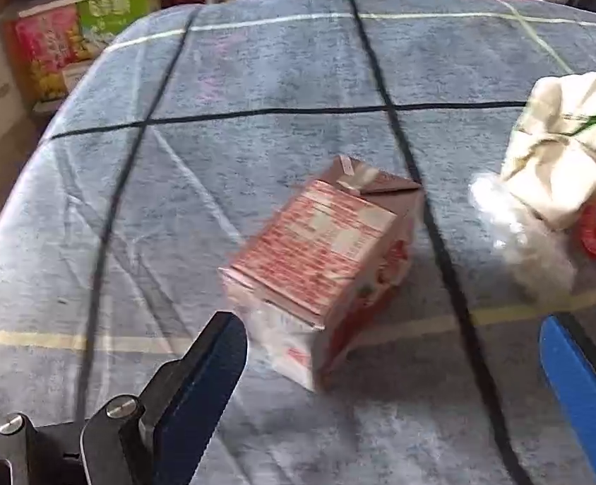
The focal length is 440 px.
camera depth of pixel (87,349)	17.5 cm
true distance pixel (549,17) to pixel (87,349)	48.8 cm
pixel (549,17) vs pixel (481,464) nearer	Pixel (481,464)
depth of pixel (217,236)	20.8 cm
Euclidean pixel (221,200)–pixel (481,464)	17.1 cm
